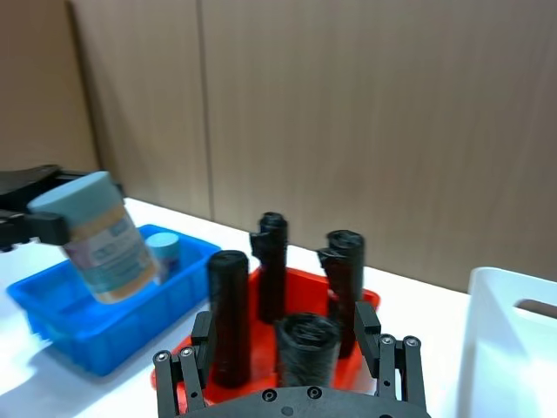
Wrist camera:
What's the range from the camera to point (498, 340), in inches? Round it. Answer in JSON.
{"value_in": 18}
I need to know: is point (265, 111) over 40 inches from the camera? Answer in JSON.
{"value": false}
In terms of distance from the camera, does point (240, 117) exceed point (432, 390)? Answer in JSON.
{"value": true}
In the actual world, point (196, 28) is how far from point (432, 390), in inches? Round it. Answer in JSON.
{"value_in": 27}
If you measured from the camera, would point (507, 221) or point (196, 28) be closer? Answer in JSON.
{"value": "point (507, 221)"}
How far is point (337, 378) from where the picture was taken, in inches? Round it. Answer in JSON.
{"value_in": 16}
